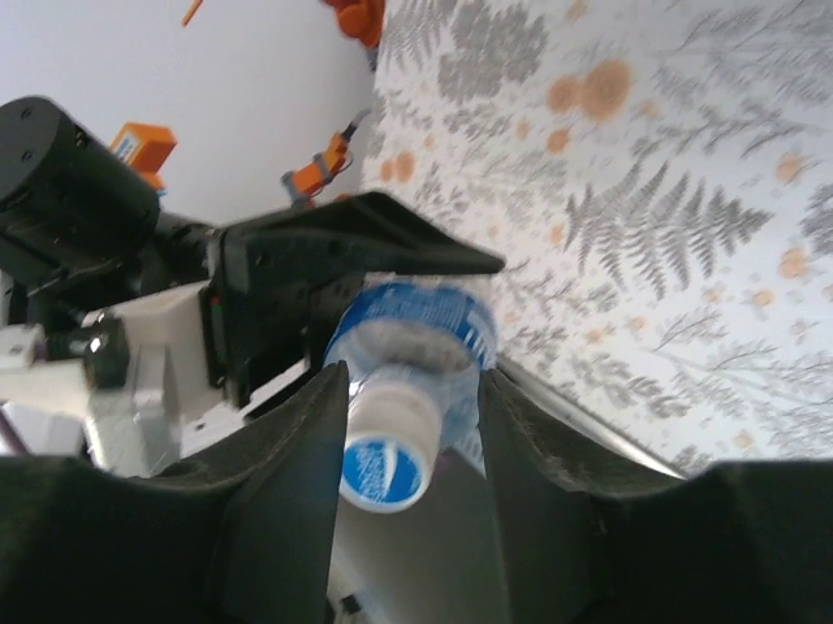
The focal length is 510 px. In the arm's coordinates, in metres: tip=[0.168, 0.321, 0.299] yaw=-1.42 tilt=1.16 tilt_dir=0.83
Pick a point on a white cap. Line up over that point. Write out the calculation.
White cap: at (387, 449)
Spot straight below the gripper: (795, 323)
Error right in the image ~ 0.002 m
Error up in the image ~ -0.020 m
Image right, in the arm's axes = (cos(yaw), sin(yaw)) = (cos(-1.42), sin(-1.42)) = (0.150, -0.989)
Image up, in the arm's axes = (-sin(yaw), cos(yaw)) = (0.989, 0.150)
Move = error right * image right + error up * image up = 0.002 * (0.150, -0.989) + (-0.020) * (0.989, 0.150) = (-0.019, -0.005) m
Goal = tip + move = (0.168, 0.321) + (-0.019, -0.005) = (0.149, 0.316) m
Distance to move = sqrt((-0.019)**2 + (-0.005)**2) = 0.01965 m
Lined up to begin with (within 0.02 m)? 0.01965 < 0.02, so yes
